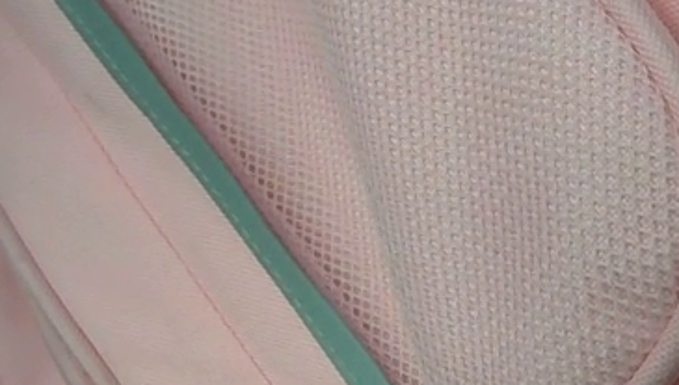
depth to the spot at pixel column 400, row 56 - 150 mm
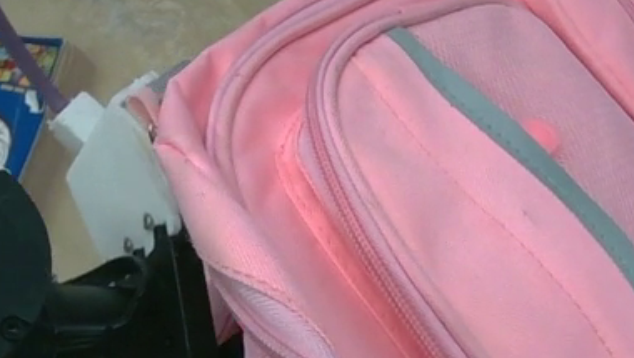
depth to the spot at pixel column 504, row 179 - 186 mm
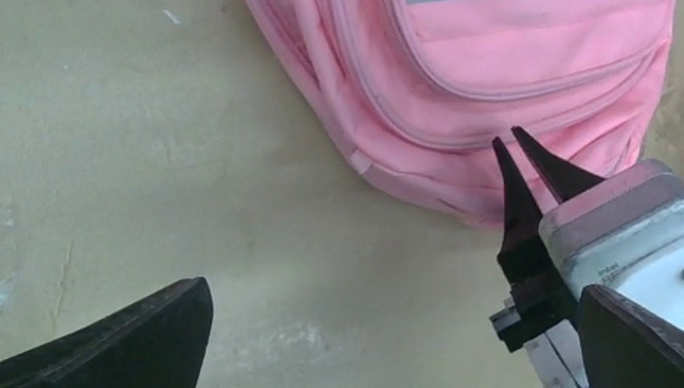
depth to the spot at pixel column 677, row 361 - 88 mm
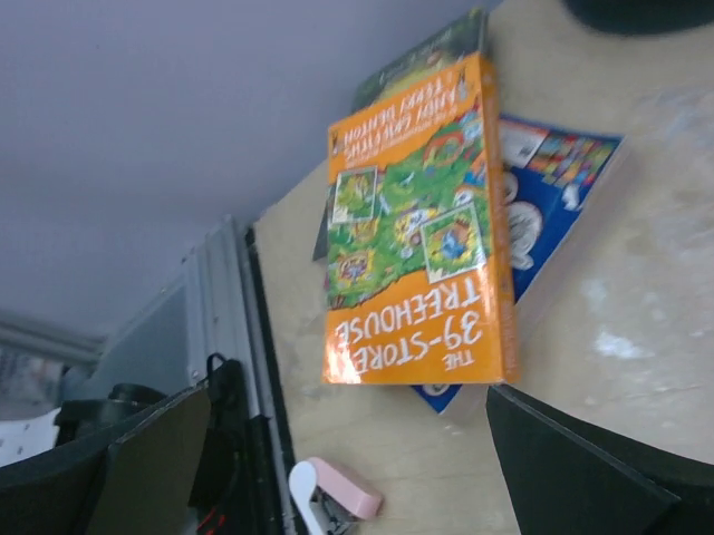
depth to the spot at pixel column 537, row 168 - 320 mm
